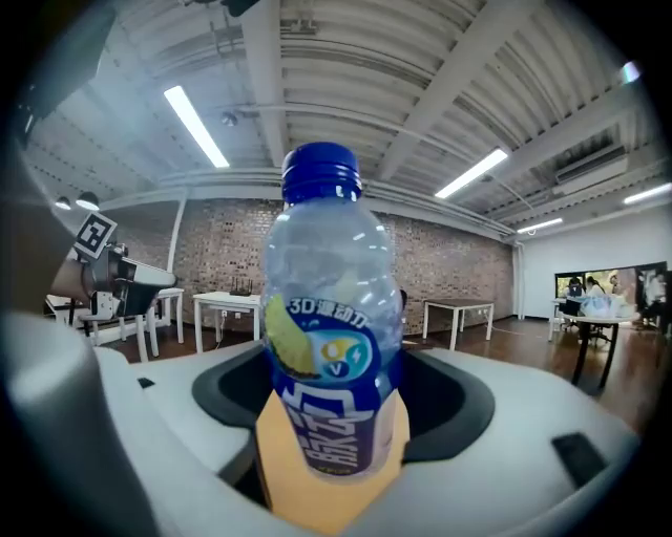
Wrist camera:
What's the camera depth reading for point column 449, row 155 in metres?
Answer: 1.89 m
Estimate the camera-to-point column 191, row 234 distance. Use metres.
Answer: 2.37 m
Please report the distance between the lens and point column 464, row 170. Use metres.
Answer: 2.11 m
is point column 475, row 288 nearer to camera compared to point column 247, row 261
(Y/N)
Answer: N
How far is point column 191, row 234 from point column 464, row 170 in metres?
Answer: 5.10 m
